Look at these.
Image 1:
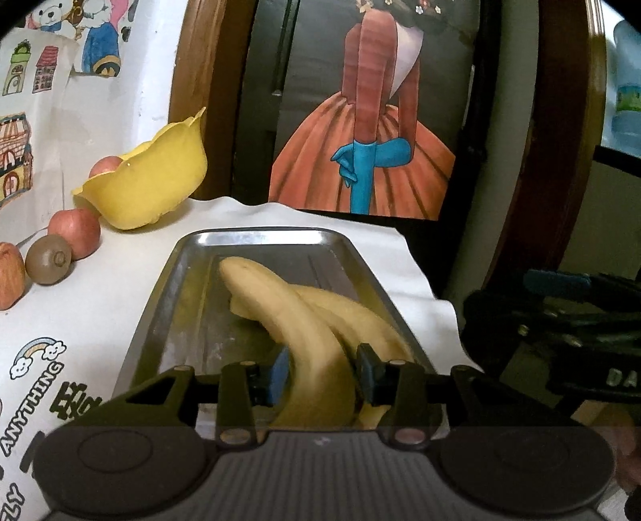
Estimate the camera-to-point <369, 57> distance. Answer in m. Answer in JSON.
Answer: {"value_m": 0.636}
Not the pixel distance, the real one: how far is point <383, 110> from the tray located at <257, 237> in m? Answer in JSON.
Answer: {"value_m": 0.619}
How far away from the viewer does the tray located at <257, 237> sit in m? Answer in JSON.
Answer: {"value_m": 0.353}
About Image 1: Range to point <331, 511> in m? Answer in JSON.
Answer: {"value_m": 0.037}
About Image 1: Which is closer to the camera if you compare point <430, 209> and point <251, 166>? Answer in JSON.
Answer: {"value": "point <251, 166>"}
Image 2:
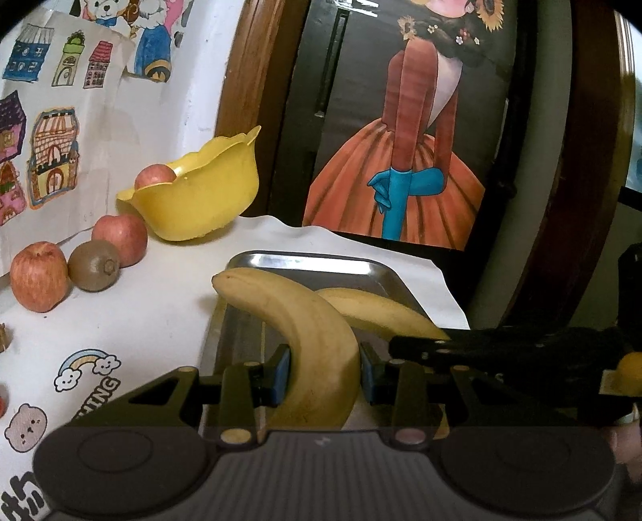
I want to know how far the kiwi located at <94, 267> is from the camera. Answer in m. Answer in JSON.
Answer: {"value_m": 0.220}
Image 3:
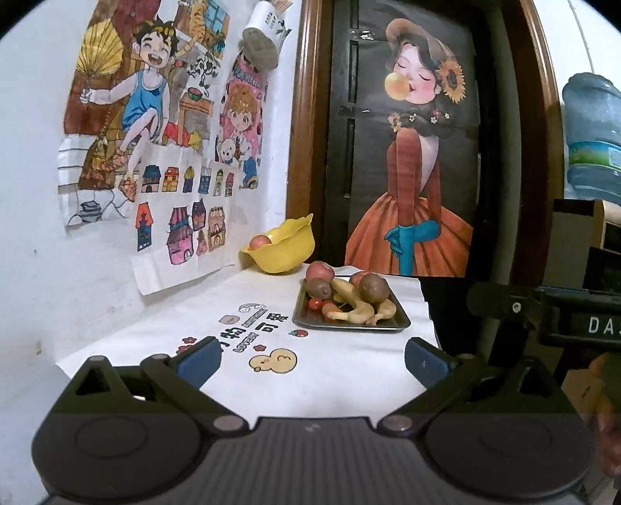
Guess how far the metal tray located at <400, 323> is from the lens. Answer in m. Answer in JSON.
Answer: {"value_m": 0.485}
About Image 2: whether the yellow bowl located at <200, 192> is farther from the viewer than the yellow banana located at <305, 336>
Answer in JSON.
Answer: {"value": true}
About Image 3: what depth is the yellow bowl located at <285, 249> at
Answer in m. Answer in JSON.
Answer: {"value_m": 0.723}
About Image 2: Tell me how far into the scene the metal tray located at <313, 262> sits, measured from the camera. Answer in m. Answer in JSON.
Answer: {"value_m": 0.373}
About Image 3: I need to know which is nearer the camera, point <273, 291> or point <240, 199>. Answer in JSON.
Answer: {"value": "point <273, 291>"}
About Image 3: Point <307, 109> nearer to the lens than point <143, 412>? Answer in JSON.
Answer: {"value": false}
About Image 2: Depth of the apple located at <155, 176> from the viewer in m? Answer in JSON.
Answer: {"value_m": 0.336}
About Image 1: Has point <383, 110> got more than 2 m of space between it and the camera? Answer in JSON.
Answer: {"value": false}
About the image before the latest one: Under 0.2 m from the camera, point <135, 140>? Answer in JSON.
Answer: {"value": false}
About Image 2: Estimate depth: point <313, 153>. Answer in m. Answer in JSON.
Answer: {"value_m": 0.720}
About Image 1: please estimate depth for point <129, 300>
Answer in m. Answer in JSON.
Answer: {"value_m": 0.224}
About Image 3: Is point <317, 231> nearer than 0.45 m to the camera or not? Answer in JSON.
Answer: {"value": false}
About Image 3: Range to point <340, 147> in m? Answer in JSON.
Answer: {"value_m": 1.070}
